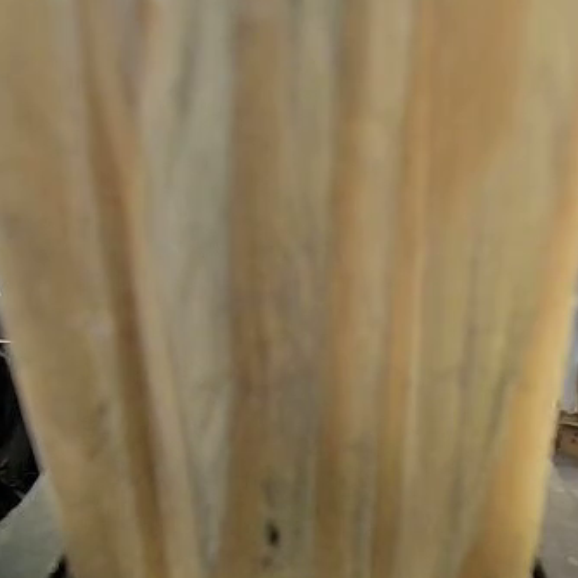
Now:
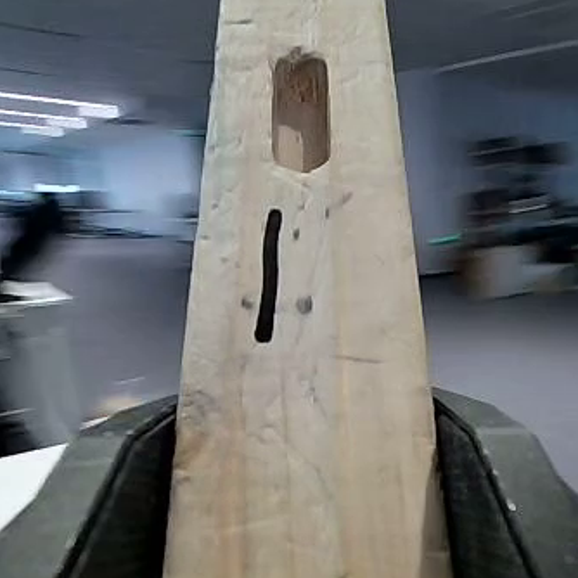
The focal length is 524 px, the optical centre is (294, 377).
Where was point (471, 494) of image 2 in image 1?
on the gripper
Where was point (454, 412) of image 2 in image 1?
on the gripper
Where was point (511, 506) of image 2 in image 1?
on the gripper
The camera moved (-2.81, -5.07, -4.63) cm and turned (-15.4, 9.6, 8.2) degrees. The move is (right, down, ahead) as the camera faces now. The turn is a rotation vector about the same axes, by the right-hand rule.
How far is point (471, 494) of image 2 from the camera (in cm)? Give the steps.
In image 1: it moves with the camera, so can't triangulate
Depth by eye ≈ 6.9 cm
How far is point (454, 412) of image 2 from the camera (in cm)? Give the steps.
In image 1: it moves with the camera, so can't triangulate
Depth by eye ≈ 7.7 cm
